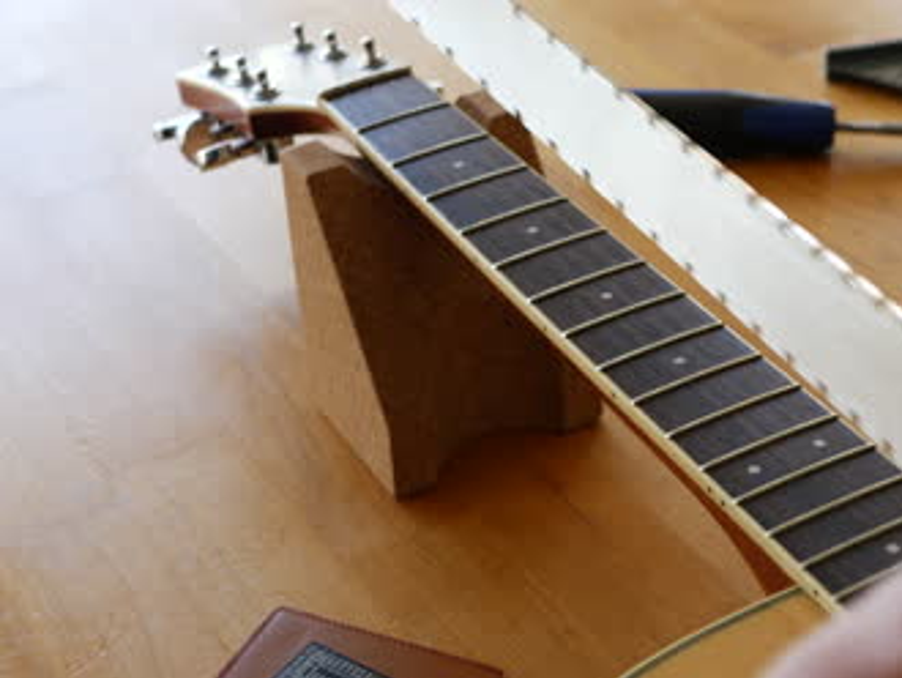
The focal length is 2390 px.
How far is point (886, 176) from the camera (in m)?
1.253
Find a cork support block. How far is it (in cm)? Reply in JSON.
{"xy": [414, 323], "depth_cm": 106.6}
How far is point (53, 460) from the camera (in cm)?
109.3
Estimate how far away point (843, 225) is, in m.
1.218
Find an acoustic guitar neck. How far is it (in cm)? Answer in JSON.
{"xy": [597, 313], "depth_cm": 91.5}
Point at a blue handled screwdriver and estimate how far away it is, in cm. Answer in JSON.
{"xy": [785, 124], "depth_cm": 125.2}
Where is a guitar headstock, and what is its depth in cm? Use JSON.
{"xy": [266, 97], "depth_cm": 108.5}
